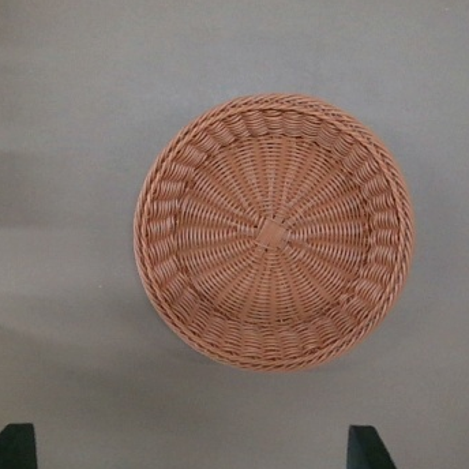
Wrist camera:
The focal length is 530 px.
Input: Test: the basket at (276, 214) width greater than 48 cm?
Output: No.
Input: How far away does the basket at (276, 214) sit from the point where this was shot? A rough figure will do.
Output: Roughly 59 cm.
